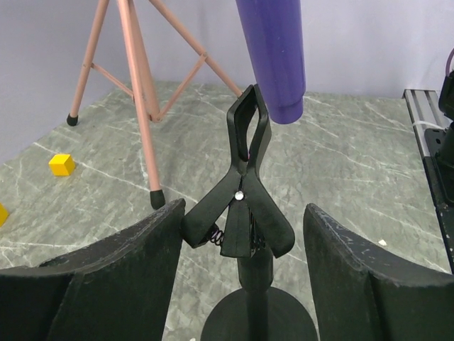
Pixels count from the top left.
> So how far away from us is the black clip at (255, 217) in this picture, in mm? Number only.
133
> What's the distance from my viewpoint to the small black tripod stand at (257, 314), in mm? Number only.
242
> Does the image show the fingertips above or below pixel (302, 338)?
above
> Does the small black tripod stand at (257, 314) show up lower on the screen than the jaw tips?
yes
